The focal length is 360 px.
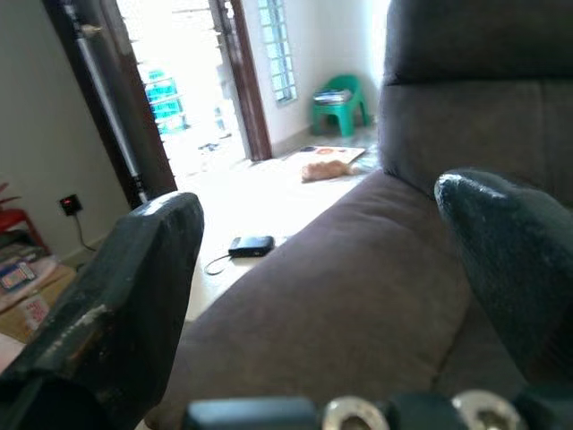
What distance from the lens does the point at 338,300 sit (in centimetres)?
45.0

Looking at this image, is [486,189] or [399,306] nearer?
[486,189]

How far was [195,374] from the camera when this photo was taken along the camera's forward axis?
38.0 centimetres

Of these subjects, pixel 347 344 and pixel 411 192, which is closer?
pixel 347 344

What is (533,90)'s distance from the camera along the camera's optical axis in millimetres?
585

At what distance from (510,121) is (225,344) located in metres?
0.560

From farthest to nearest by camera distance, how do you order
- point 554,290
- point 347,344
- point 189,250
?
point 347,344, point 189,250, point 554,290

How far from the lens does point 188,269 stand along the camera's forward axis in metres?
0.084

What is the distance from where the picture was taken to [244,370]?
0.373 metres

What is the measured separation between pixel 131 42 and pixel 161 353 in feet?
3.570

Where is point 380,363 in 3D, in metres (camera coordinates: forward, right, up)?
(0.409, 0.105, -0.173)

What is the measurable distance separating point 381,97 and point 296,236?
374mm

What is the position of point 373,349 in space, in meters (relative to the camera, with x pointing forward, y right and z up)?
(0.414, 0.098, -0.160)

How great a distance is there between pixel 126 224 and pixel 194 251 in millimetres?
21

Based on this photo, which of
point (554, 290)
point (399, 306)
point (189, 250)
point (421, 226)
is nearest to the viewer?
point (554, 290)

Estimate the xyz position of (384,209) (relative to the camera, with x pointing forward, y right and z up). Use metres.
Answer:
(0.644, 0.171, 0.002)

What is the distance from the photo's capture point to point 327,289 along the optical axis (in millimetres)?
462

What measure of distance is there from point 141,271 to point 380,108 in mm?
777

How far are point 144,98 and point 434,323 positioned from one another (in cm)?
90.9

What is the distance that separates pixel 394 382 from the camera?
407mm

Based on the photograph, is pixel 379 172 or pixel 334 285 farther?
pixel 379 172

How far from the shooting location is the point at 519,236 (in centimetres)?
6.8

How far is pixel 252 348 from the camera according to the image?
15.43 inches
